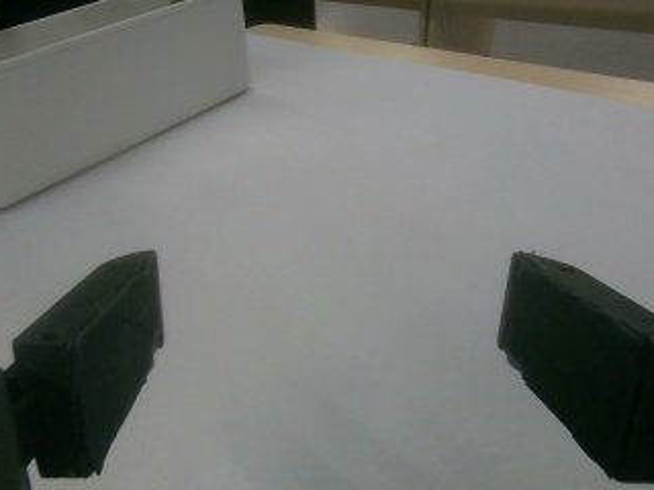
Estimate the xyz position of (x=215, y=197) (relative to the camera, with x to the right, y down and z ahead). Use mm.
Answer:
(-77, -33, 302)

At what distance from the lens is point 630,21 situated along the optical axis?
1.430 m

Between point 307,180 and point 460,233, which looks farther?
point 307,180

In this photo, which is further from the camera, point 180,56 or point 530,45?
point 530,45

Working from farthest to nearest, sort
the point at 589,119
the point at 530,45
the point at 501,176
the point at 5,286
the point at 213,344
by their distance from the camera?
the point at 530,45 > the point at 589,119 > the point at 501,176 > the point at 5,286 > the point at 213,344

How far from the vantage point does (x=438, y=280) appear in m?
0.233

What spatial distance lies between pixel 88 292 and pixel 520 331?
0.279 ft

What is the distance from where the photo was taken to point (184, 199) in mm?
303

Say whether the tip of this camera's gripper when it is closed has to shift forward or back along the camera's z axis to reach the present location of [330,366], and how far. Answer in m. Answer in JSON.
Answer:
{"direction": "forward", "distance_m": 0.085}

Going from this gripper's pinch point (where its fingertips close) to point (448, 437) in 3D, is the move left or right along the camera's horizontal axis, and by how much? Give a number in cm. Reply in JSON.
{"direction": "right", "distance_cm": 4.7}

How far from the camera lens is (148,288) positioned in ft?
0.281

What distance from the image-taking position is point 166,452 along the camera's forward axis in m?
0.172

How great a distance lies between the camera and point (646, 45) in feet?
6.382

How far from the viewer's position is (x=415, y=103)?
0.386m

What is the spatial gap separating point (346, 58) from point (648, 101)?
0.274 m

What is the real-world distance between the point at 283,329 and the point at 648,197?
22.4 centimetres

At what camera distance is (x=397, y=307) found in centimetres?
22.1

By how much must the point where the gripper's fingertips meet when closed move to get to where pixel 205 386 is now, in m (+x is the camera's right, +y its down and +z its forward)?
(-0.053, 0.057, 0.081)

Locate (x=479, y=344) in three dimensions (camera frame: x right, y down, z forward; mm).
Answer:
(67, 44, 203)

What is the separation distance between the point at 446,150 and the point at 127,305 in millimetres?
288

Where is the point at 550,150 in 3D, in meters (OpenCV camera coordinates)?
(0.152, -0.065, 0.315)

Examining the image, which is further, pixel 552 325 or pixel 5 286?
pixel 5 286

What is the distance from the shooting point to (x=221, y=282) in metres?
0.241

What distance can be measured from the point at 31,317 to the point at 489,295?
23.9cm

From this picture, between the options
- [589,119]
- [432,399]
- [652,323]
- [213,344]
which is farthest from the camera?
[589,119]

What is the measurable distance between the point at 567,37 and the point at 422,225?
2.225 meters

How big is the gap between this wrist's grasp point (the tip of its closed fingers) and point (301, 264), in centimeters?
13.6
